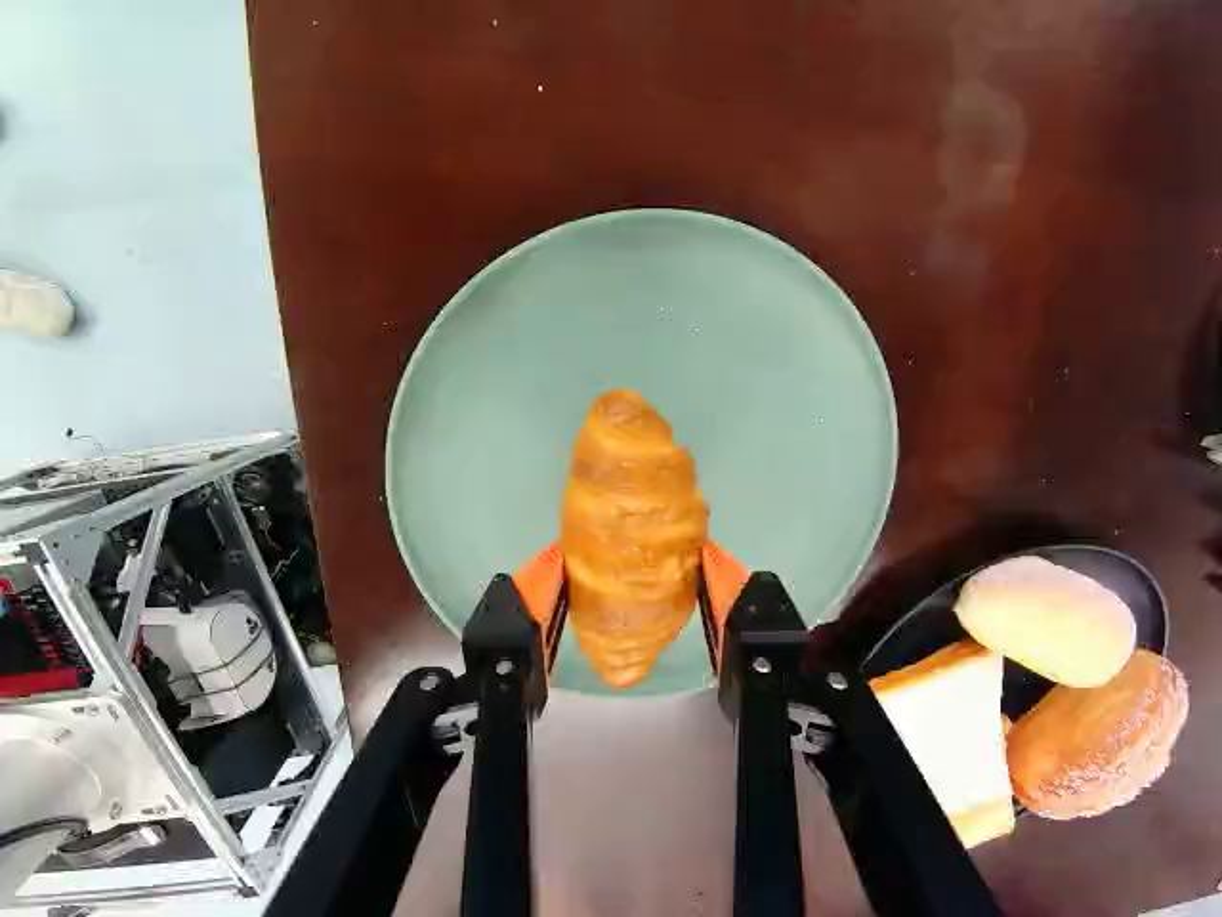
**From the image, estimate how long the pale bun at (1051, 618) really is. I need it in m. Answer in JSON.**
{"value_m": 0.10}

**How far should the jaws open to grab the pale bun at (1051, 618)? I need it in m. Answer in JSON.**
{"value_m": 0.06}

**Which of the croissant or the browner bun at (1102, 736) is the shorter distance from the camera? Answer in JSON.**
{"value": "croissant"}

**Seen from the camera, which is farther off, the black dish or the pale bun at (1051, 618)? Answer in JSON.**
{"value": "black dish"}

**Please compute the straight-line distance between the croissant and the black dish. I need it in m. Answer in JSON.**
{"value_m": 0.37}

